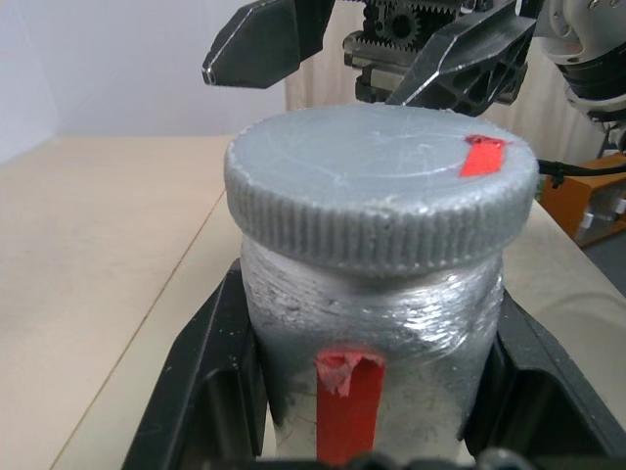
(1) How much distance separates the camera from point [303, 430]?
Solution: 0.069 m.
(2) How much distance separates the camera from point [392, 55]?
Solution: 0.145 m.
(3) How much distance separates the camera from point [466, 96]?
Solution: 0.093 m.
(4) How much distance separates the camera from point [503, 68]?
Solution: 0.101 m.
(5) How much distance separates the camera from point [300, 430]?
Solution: 0.069 m.
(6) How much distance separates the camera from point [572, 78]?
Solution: 0.247 m.
